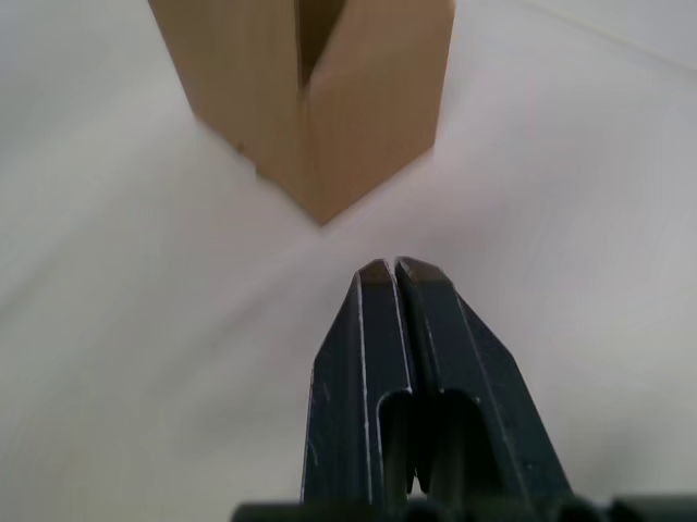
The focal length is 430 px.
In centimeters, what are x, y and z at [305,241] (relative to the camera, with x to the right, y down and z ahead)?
(-1.9, -0.7, 18.4)

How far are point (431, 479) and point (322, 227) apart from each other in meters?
0.134

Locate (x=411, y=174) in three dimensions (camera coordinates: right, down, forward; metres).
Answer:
(0.030, -0.040, 0.204)

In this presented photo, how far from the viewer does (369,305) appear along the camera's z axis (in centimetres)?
7.3

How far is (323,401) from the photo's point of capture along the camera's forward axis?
0.061 metres

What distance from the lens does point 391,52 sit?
14.8 centimetres

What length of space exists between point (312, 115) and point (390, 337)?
9.6 centimetres

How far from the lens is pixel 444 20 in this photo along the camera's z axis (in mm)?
163

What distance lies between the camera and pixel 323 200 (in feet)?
0.577

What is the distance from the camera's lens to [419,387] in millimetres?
62

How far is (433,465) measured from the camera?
6.5 centimetres

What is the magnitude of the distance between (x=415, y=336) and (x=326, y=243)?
0.119 m

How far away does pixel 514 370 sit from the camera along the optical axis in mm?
65

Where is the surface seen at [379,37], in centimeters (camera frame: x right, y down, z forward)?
(1.0, -7.3, 14.0)

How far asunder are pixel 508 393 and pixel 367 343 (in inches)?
0.84

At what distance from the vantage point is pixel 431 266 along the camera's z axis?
8.4cm
